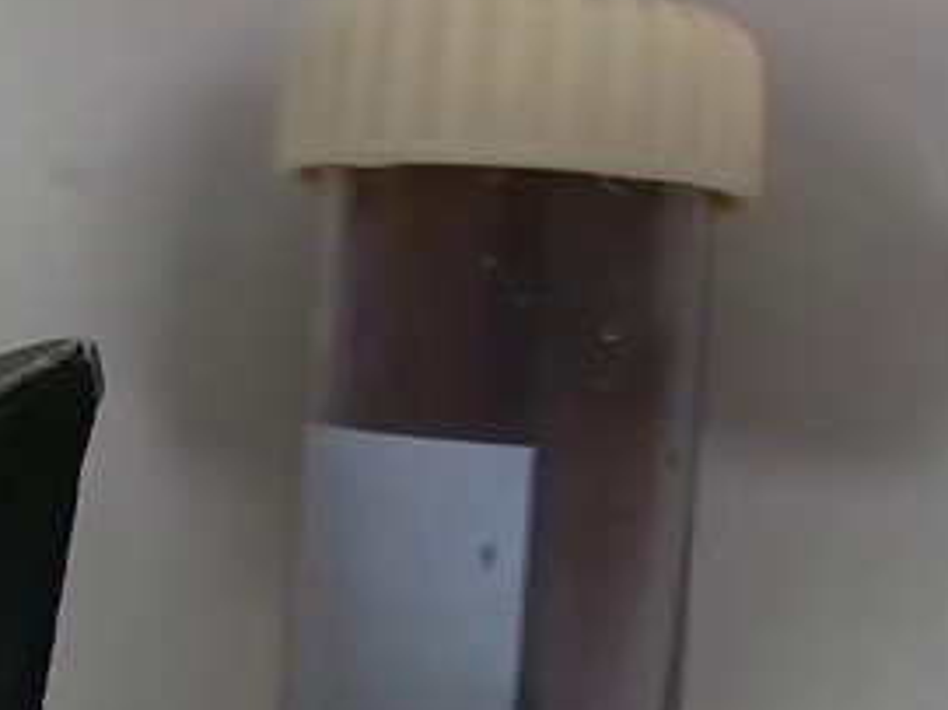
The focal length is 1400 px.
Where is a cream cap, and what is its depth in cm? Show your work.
Position in the image: (505, 75)
Edges: (287, 67), (762, 98)
Size in the image = sqrt((762 - 287)^2 + (98 - 67)^2) = 476 px
Real size ≈ 3.3 cm
Distance from the camera = focal length * real size / size in the image = 1400 * 3.3 / 476 = 9.7 cm
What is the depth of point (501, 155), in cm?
8.9
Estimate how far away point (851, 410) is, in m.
0.105
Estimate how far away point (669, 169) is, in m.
0.091
